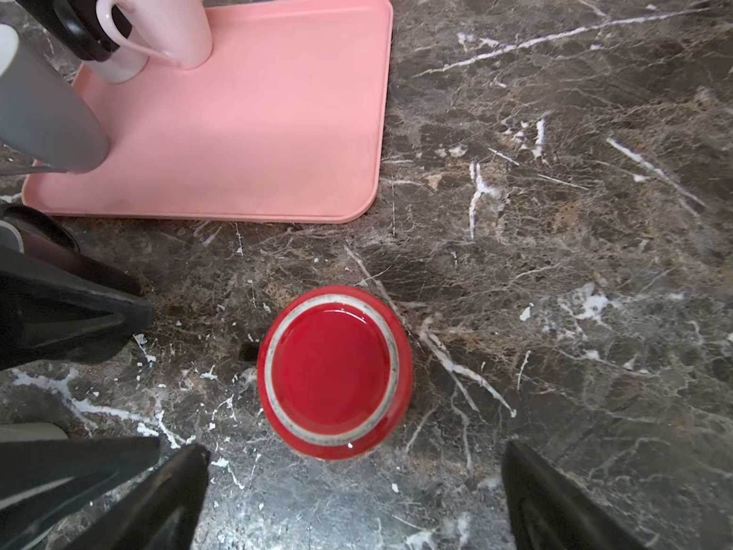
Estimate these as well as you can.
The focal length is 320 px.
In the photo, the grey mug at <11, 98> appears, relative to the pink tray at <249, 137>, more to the left.
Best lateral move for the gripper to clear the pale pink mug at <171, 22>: right.
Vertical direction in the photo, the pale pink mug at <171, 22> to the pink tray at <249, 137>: down.
